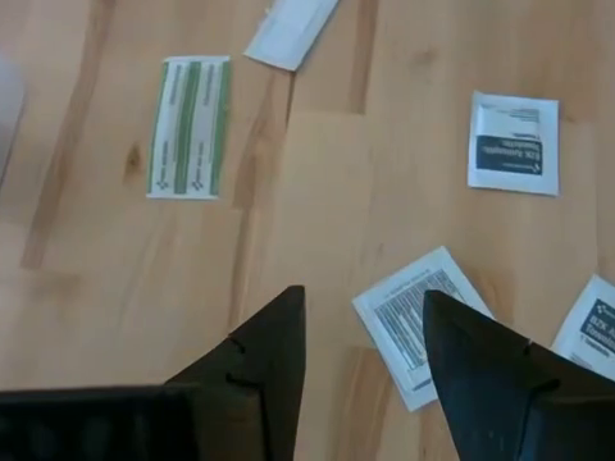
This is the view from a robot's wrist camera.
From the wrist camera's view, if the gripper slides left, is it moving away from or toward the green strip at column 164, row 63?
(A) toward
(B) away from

(A) toward

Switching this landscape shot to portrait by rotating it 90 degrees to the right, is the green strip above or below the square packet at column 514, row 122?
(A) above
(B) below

(A) above

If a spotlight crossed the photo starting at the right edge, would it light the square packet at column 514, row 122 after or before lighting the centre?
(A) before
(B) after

(A) before

